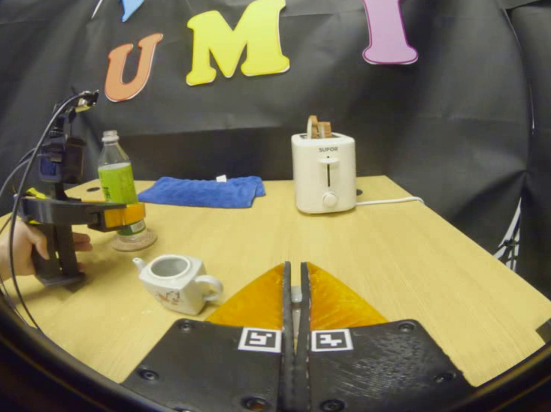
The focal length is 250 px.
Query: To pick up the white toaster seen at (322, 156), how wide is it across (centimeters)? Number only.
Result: 12.8
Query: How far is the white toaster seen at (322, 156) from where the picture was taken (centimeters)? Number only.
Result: 47.4
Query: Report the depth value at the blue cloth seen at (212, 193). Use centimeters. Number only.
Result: 62.9
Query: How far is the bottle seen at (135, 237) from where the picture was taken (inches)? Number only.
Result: 13.9
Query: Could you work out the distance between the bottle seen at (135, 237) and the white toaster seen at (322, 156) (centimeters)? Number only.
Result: 38.9
